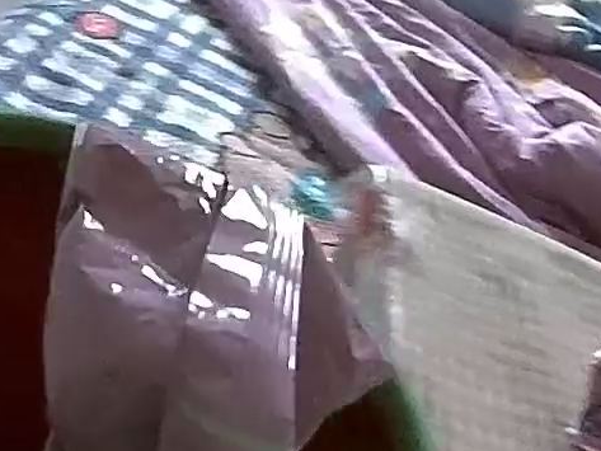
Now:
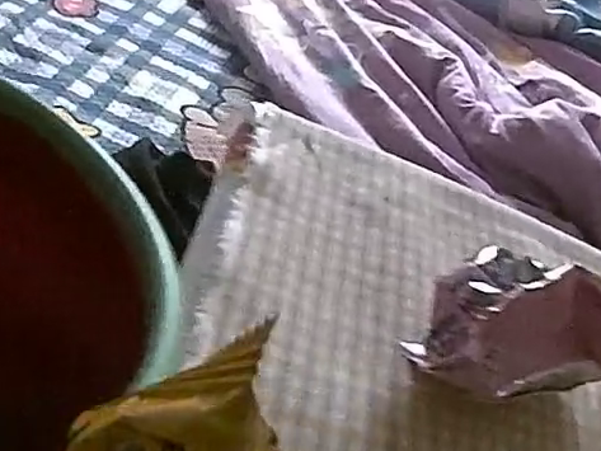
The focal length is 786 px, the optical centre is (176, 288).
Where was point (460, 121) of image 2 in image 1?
[489, 145]
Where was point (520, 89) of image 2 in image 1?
[538, 109]
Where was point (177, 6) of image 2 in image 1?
[199, 27]
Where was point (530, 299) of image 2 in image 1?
out of view
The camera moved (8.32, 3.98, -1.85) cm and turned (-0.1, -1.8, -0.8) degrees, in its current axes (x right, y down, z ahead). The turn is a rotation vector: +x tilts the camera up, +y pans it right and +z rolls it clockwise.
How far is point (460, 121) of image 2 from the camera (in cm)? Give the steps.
Match in image 1: (489, 145)
Lens distortion: too large to triangulate
Depth ≈ 112.9 cm
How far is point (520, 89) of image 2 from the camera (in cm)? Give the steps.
Match in image 1: (538, 109)
Lens distortion: too large to triangulate
Depth ≈ 135.2 cm
